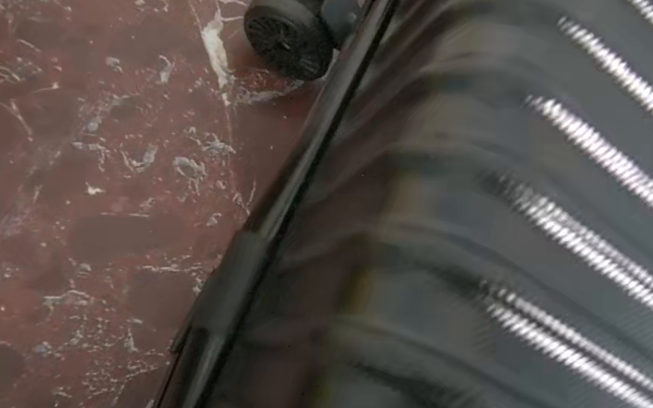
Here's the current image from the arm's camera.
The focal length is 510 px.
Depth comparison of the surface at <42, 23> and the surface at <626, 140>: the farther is the surface at <42, 23>.
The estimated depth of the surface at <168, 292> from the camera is 11 in.
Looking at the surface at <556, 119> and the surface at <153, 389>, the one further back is the surface at <153, 389>.
